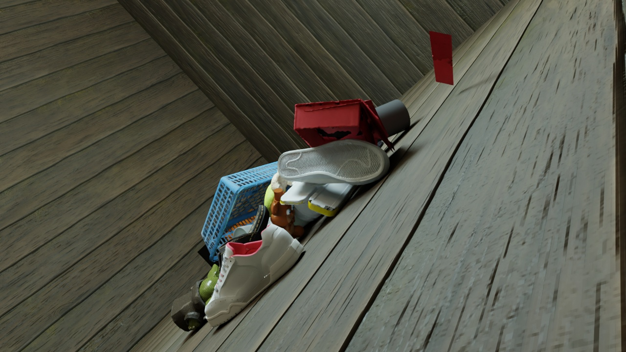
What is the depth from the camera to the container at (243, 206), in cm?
129.9
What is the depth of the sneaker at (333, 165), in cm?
90.2
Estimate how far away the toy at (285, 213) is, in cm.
97.5
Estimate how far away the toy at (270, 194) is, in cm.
102.2
